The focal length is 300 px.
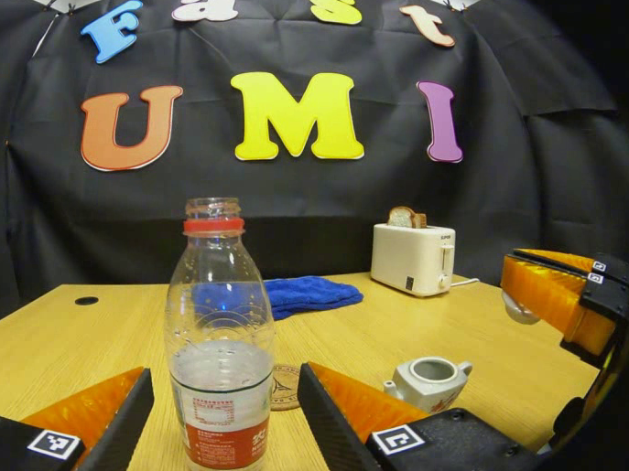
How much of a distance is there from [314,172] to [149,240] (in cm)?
47.1

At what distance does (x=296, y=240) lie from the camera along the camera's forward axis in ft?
2.47

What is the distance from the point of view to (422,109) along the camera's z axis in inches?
33.18

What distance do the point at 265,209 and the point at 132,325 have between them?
1.440 feet

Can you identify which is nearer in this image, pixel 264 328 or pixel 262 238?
pixel 264 328

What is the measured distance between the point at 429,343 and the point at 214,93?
2.634 feet

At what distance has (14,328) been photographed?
255mm

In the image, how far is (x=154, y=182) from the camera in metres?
0.61

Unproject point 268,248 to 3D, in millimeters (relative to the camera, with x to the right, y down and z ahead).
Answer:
(-115, 37, 723)

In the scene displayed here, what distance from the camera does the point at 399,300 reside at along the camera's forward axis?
61.1 centimetres

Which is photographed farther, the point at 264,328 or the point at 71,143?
the point at 71,143

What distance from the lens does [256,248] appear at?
71.0cm

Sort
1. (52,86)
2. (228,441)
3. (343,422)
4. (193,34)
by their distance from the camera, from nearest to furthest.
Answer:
(343,422), (228,441), (52,86), (193,34)

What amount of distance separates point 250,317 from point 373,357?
0.29 metres

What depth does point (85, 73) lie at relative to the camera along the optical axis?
533 mm

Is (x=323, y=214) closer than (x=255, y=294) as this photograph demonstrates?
No

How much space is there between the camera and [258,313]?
0.14 metres

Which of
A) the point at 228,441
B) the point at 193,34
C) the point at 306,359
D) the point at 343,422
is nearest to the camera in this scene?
the point at 343,422

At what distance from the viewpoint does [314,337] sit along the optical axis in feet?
1.37

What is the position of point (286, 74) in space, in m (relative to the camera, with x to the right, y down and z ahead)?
(-0.045, -0.530, 0.725)

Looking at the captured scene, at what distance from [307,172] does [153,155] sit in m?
0.40

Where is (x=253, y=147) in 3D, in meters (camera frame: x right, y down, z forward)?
(-0.145, -0.256, 0.698)

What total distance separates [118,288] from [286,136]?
2.018 feet
